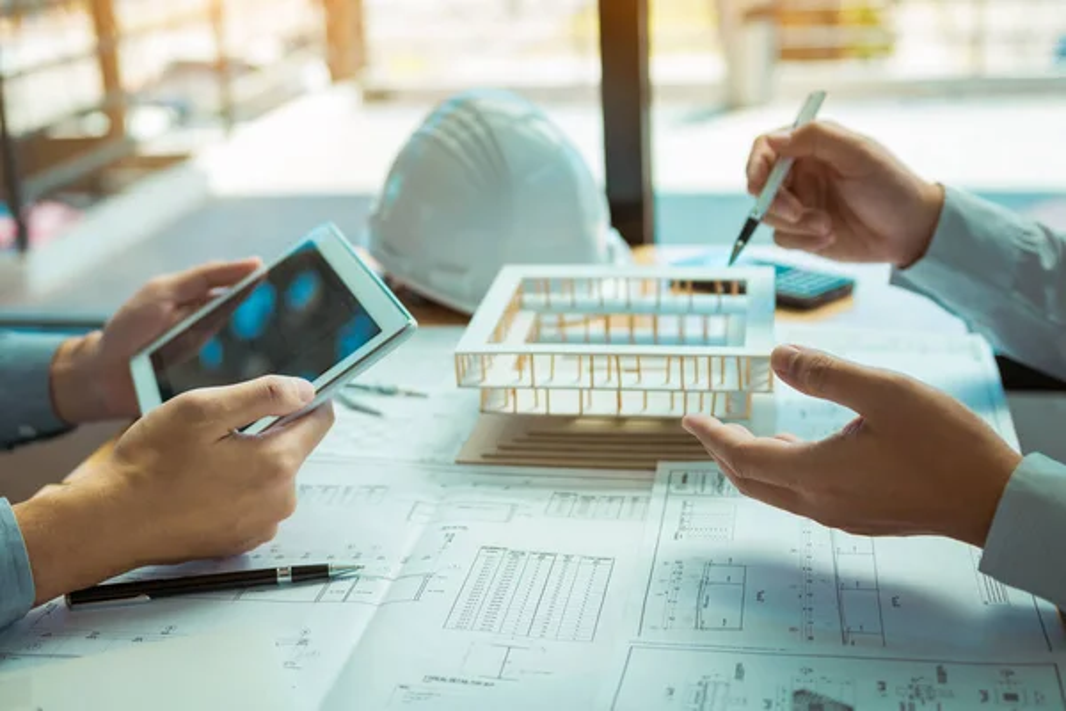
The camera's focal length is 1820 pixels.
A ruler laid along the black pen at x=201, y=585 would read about 6.3 inches.
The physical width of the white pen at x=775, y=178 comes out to 0.4 inches.
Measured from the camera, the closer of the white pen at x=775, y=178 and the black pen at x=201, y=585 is the black pen.
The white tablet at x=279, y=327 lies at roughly 44.1 inches from the camera.
